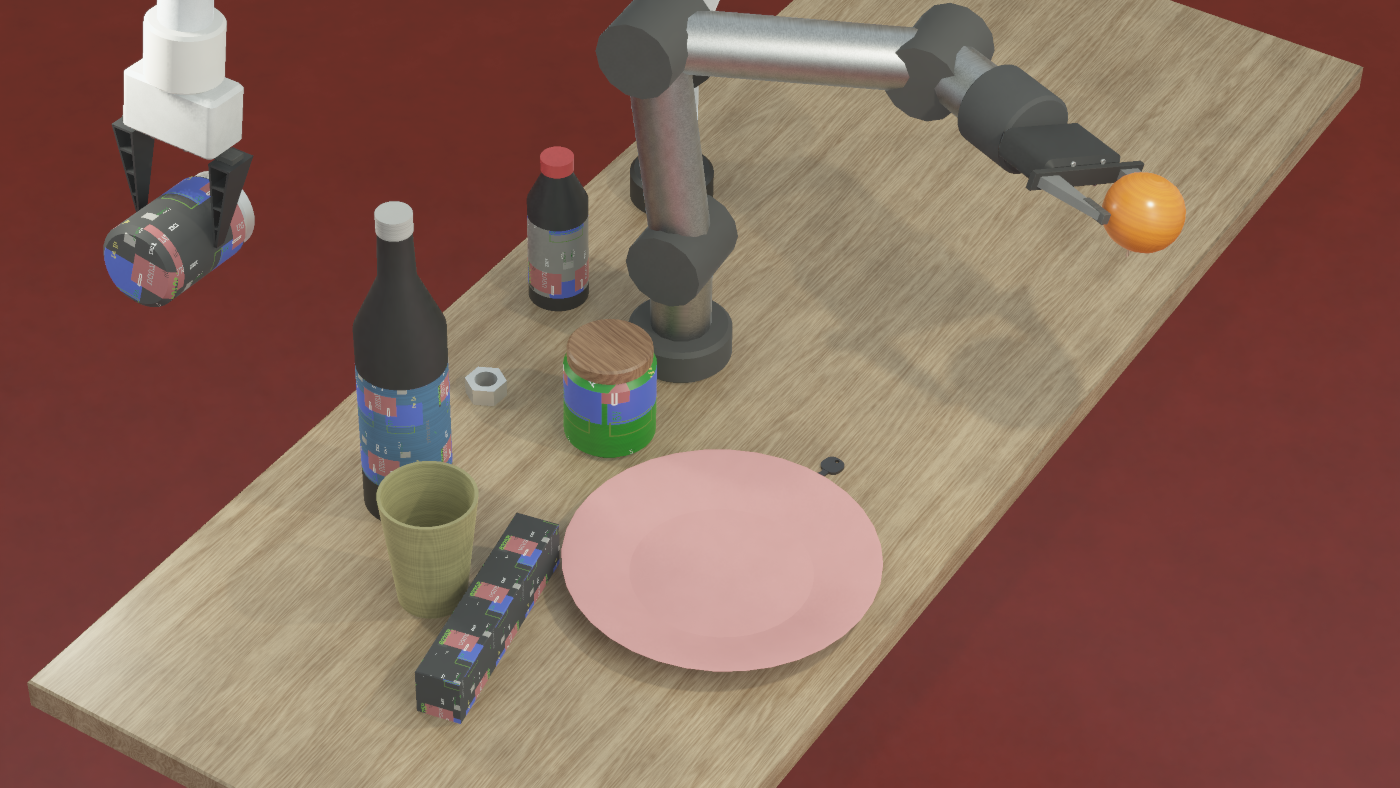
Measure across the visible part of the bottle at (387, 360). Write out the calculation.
True size ≈ 7.4 cm
Edge pixels: (355, 362), (447, 357)
Apparent size = √((447 - 355)² + (362 - 357)²) = 92 px
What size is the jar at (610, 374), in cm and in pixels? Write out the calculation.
True size ≈ 11.8 cm
Edge pixels: (610, 319), (610, 457)
Apparent size = 457 - 319 = 138 px
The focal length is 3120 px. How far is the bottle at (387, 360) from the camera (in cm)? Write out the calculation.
Depth = focal length · true size / apparent size = 3120 · 7.4 / 92 = 251.0 cm
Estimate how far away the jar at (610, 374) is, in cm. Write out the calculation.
Depth = focal length · true size / apparent size = 3120 · 11.8 / 138 = 266.8 cm
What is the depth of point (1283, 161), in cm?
303.9
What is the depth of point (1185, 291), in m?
2.911
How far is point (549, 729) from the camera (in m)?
2.444
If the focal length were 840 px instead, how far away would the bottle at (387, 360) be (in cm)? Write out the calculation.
Depth = focal length · true size / apparent size = 840 · 7.4 / 92 = 67.6 cm
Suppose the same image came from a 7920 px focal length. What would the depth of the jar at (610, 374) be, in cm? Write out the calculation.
Depth = focal length · true size / apparent size = 7920 · 11.8 / 138 = 677.2 cm
